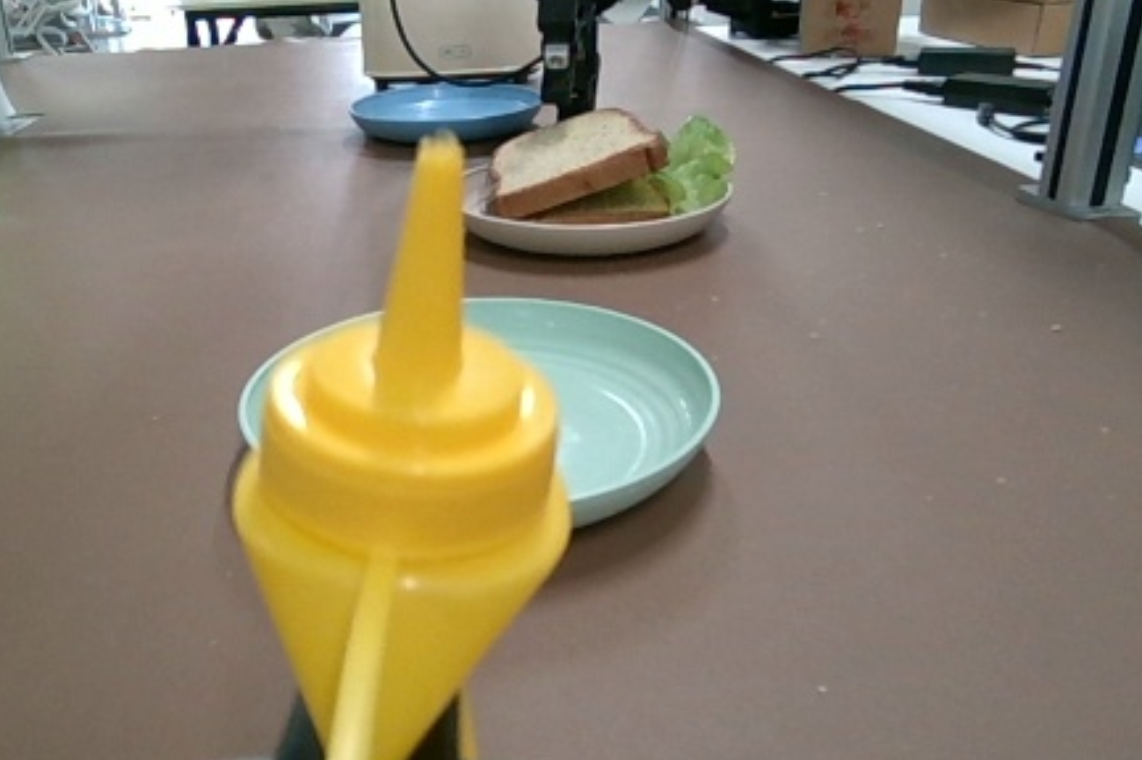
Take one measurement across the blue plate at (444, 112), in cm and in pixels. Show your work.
True span: about 19.6 cm
Opposite edges: (352, 114), (539, 108)
Span in the image = sqrt((539 - 352)^2 + (114 - 108)^2) = 187 px
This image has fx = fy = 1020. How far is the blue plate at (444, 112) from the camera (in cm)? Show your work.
Distance from the camera = focal length * true span / span in the image = 1020 * 19.6 / 187 = 106.9 cm
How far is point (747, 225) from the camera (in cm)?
70.4
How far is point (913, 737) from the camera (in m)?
0.274
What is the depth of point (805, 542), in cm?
35.9
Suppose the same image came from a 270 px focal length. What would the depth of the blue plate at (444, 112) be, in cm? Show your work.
Distance from the camera = focal length * true span / span in the image = 270 * 19.6 / 187 = 28.3 cm
